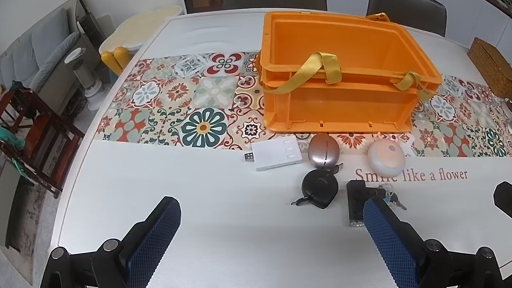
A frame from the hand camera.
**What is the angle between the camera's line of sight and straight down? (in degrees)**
33 degrees

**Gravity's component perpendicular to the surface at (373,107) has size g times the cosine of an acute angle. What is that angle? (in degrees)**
89 degrees

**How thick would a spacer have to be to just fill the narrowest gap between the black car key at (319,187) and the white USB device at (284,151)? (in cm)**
3 cm

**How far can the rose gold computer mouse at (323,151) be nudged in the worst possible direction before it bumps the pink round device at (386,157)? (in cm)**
5 cm

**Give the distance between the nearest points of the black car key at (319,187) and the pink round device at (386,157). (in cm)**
5 cm

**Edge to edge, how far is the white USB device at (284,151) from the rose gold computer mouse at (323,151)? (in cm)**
1 cm

